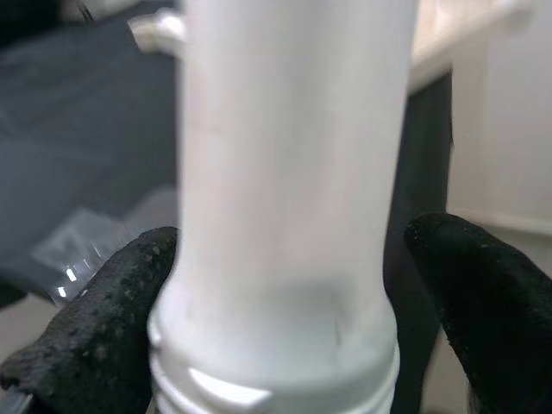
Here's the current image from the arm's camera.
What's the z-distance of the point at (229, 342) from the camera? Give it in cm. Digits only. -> 5.8
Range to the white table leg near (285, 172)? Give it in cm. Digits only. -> 5.7
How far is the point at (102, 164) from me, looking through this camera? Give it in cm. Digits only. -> 36.4
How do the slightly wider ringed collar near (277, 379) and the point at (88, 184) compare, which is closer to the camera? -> slightly wider ringed collar near (277, 379)
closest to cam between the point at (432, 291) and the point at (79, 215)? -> point at (432, 291)
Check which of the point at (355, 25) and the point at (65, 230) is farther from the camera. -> point at (65, 230)
